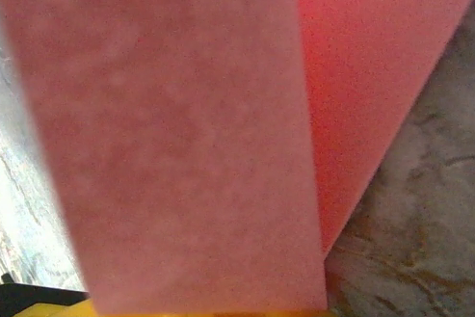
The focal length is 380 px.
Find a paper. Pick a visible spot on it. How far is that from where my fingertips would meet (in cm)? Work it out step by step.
Where the fingertips would meet: at (189, 279), depth ≈ 9.3 cm
Paper: at (152, 28), depth ≈ 4.0 cm
Forward = object depth - fingertip depth = 4.0 - 9.3 = -5.3 cm
Right of the fingertips ≈ -0.5 cm
Down from the fingertips ≈ -4.7 cm
Distance = √(forward² + right² + down²) = √((-5.3)² + (-0.5)² + (-4.7)²) = 7.1 cm
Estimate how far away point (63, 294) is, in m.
0.12
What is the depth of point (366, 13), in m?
0.04
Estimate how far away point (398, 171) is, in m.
0.05
